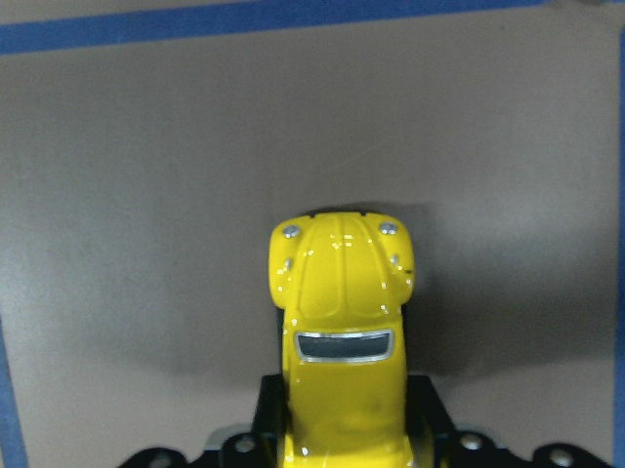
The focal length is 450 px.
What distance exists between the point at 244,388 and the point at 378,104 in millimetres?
119

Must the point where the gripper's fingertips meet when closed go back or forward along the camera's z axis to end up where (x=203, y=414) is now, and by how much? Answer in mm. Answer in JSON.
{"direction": "forward", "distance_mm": 19}

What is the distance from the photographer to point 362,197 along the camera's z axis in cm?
16.6

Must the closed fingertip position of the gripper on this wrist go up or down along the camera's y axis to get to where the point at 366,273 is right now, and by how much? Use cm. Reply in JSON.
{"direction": "up", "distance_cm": 4.6}

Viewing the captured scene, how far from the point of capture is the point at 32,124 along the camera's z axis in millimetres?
164

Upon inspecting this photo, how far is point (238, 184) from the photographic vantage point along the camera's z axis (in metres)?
0.166

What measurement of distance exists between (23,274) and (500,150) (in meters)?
0.184

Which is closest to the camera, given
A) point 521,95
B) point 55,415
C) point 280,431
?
point 280,431

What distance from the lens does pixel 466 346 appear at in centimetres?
17.4

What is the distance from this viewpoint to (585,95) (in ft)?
0.524

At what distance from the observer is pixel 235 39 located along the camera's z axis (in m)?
0.159

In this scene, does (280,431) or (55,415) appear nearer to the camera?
(280,431)

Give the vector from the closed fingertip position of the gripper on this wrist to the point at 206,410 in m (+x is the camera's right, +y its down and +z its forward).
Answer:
(-0.056, 0.012, 0.019)

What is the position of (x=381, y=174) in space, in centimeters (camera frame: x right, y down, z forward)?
(2.4, -2.2, 16.5)

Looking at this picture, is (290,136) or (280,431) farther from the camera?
(290,136)

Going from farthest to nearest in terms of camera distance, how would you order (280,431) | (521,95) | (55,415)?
1. (55,415)
2. (521,95)
3. (280,431)

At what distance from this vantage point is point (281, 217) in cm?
16.8

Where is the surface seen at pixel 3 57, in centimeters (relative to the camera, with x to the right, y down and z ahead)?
(-11.2, -6.3, 16.0)

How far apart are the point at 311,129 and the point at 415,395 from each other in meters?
0.097

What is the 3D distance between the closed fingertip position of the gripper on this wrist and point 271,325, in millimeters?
39

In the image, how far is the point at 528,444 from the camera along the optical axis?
0.179 m

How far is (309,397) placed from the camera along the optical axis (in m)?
0.137

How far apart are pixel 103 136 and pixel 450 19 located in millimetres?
130

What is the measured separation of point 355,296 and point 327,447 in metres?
0.046

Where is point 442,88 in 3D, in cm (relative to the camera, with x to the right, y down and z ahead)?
(4.5, -5.2, 16.0)

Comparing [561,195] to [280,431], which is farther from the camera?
[561,195]

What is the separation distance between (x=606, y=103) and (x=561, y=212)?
0.135 ft
